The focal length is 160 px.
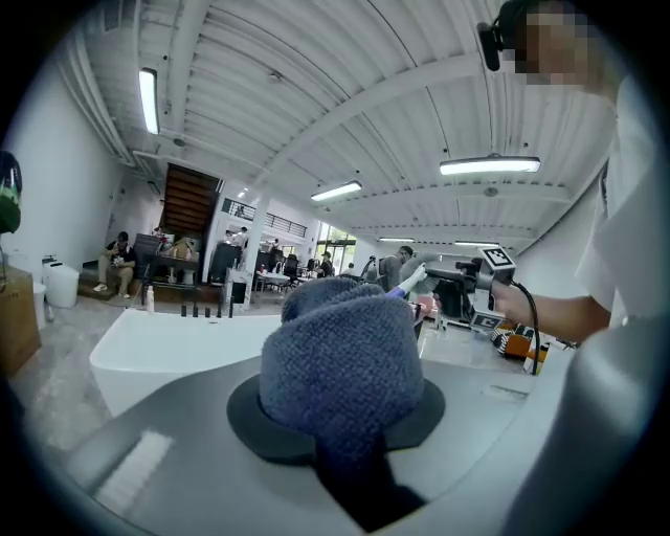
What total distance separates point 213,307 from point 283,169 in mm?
2888

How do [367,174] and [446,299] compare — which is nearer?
[446,299]

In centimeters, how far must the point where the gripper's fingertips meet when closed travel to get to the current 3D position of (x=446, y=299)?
29.3

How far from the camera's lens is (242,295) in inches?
106.74

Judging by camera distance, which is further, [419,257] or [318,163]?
[318,163]

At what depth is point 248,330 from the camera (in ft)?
3.546

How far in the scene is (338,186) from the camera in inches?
96.44

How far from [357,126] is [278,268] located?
3352 mm

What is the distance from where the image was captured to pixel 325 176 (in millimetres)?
2716

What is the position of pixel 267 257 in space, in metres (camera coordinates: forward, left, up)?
(3.626, 1.629, 0.210)

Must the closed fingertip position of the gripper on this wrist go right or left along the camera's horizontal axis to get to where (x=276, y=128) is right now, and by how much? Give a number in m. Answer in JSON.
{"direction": "left", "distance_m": 0.779}

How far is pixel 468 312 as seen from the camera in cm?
23.7

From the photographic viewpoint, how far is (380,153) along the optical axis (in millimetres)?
1896

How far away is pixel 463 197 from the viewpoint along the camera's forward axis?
217.6 centimetres

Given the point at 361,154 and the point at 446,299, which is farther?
the point at 361,154

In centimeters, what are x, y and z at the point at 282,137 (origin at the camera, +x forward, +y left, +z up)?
(180.2, 74.6, 180.3)

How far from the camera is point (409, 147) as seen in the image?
165.2 cm

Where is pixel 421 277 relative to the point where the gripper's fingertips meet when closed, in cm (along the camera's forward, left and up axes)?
(19.8, -17.3, 2.8)

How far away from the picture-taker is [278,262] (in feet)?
12.540

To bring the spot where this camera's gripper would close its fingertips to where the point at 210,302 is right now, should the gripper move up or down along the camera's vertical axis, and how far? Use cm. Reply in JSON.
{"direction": "down", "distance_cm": 67.2}

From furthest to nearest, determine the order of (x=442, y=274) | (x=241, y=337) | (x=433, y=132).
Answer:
1. (x=433, y=132)
2. (x=241, y=337)
3. (x=442, y=274)

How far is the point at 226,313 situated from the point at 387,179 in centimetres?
369.0

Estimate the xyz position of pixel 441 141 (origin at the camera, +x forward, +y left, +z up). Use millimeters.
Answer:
(1397, -1276, 1495)

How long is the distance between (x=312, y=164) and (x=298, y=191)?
3.619 feet

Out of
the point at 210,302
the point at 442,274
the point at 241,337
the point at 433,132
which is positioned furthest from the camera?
the point at 210,302

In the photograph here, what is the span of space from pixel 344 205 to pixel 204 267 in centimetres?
337.4

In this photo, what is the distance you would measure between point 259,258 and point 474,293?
376.4cm
